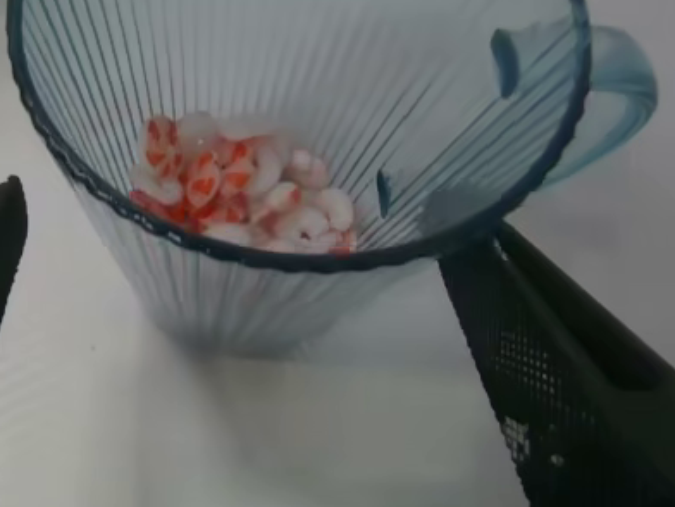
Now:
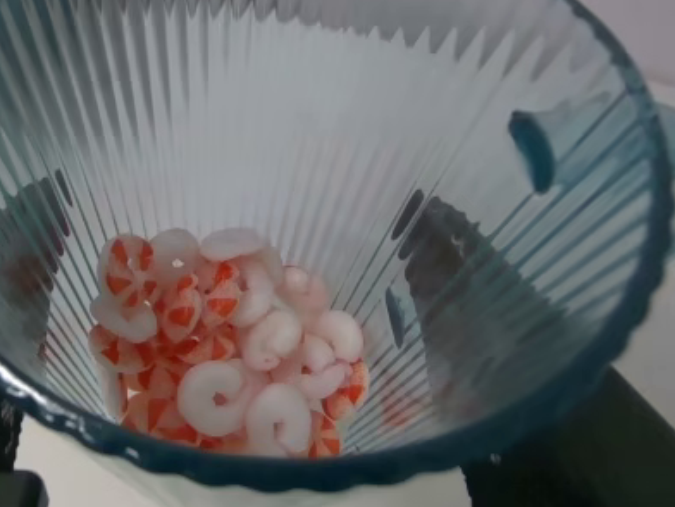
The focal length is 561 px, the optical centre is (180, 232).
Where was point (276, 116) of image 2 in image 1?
out of view
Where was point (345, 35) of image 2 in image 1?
out of view
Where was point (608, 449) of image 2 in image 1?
on the gripper
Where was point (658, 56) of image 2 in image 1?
out of view
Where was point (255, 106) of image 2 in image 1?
out of view
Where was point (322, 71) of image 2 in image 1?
out of view
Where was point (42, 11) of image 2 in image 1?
out of view
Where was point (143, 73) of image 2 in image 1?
out of view
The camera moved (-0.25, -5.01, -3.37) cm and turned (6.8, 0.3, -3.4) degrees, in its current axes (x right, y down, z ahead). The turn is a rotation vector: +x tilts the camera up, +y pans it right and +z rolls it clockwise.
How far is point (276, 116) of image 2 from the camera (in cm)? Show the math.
In image 1: out of view, so can't triangulate
Depth ≈ 14.7 cm
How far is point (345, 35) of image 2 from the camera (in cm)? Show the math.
In image 1: out of view, so can't triangulate
Depth ≈ 12.9 cm
